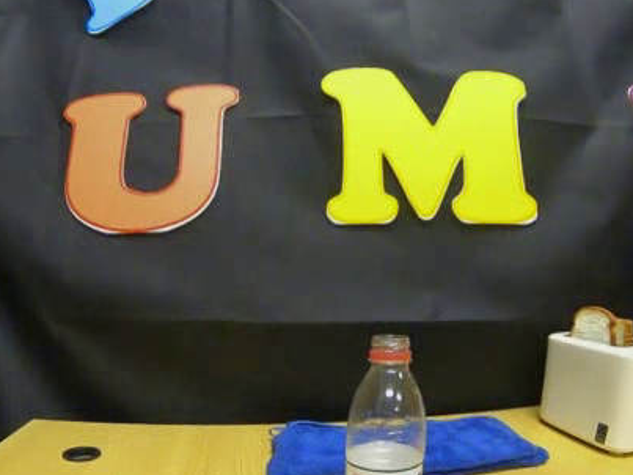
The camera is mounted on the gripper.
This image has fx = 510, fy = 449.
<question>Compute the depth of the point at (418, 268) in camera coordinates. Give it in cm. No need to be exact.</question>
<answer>75 centimetres</answer>
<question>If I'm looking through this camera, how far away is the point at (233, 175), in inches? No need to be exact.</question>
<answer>30 inches</answer>
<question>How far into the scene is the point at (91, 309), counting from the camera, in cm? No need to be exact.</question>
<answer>72 centimetres</answer>
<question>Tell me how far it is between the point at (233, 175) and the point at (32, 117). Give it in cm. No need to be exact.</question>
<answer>39 centimetres</answer>
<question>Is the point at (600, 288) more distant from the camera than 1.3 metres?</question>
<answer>No</answer>
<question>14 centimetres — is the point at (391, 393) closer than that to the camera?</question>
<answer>No</answer>
